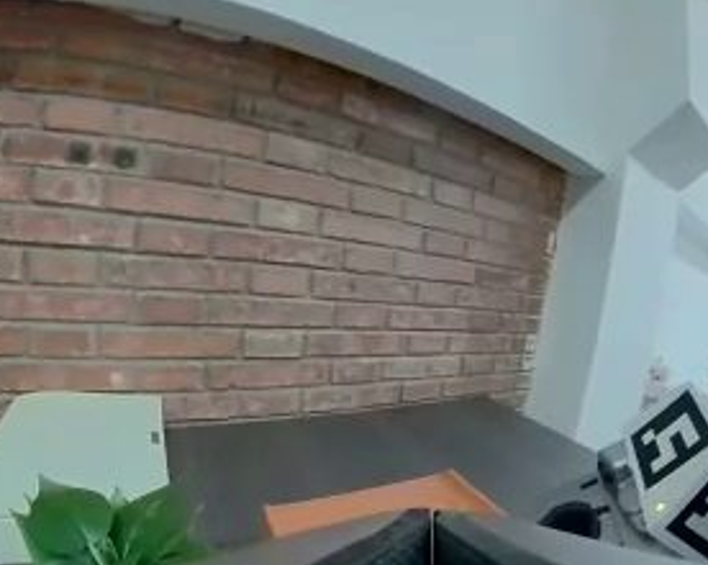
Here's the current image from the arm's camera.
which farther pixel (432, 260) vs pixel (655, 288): pixel (655, 288)
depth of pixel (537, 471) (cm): 62
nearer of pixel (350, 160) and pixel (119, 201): pixel (119, 201)
